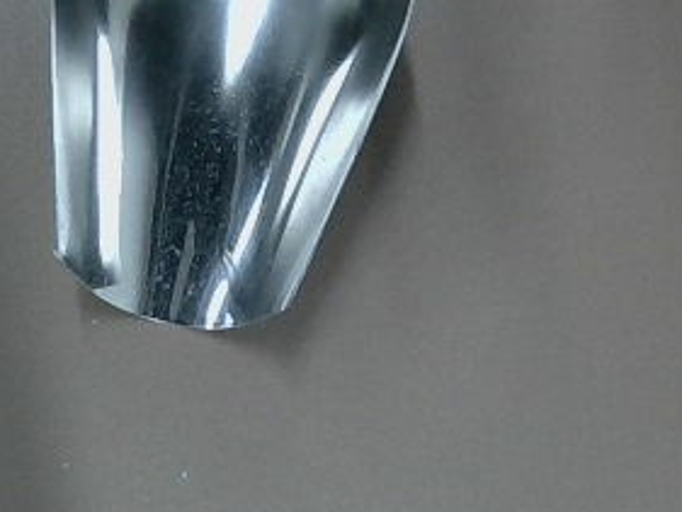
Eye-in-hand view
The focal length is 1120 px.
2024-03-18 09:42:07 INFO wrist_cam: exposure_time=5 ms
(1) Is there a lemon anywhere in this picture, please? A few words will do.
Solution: No, there's no lemon.
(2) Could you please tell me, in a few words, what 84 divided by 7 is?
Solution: It is 12.
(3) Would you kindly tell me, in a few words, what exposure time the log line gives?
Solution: 5 ms
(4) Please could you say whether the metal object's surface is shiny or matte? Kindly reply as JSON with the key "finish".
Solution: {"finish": "shiny"}
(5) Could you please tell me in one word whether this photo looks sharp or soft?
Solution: Soft
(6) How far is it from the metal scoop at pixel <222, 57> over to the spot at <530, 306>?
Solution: 11.7cm
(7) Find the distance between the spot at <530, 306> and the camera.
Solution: 34.1cm
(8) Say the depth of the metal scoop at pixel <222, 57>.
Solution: 31.2cm
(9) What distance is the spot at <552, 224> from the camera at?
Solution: 34.3cm
